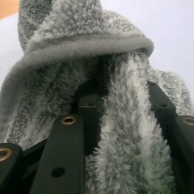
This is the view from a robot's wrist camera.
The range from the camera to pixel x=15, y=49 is 24 centimeters.
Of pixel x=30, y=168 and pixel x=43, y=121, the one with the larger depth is pixel x=43, y=121.
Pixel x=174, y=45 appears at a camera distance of 23 centimeters.
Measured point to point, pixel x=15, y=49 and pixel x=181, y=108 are 22 centimeters apart.
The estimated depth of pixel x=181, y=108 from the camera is 10 centimeters.
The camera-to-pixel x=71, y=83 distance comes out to 9 centimeters.
